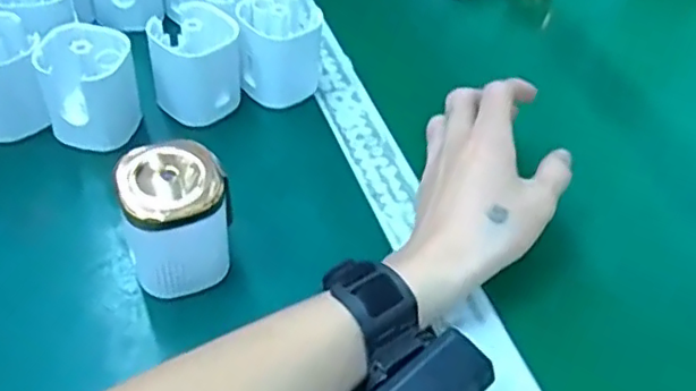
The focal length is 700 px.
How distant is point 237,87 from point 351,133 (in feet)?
0.291

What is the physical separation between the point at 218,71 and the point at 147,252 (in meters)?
0.156

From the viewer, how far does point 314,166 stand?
1.610ft

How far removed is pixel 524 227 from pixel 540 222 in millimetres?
13

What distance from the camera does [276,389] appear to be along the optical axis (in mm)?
317

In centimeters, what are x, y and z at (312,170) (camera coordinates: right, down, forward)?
(-2.5, -1.7, 48.8)

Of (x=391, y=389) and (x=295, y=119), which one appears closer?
(x=391, y=389)

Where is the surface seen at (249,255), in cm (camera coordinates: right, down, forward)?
(-6.0, 3.7, 42.9)

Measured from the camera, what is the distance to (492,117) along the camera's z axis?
1.402ft

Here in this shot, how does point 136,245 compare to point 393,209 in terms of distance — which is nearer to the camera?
point 136,245

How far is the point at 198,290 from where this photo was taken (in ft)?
1.347

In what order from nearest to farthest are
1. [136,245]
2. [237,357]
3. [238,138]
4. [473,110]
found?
[237,357]
[136,245]
[473,110]
[238,138]

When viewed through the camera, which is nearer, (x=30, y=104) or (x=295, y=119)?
(x=30, y=104)

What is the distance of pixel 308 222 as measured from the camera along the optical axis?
455mm

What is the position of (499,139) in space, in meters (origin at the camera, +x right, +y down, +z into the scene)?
(0.089, -0.032, 0.415)

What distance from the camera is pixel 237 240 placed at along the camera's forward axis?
43.4 centimetres

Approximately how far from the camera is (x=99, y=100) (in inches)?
17.77

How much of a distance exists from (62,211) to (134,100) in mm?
89

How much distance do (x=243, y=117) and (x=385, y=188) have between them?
122 mm

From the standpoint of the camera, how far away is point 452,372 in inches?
13.49

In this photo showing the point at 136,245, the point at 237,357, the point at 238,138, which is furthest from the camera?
the point at 238,138

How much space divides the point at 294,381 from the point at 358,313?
0.154 ft

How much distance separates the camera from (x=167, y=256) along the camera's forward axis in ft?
1.323
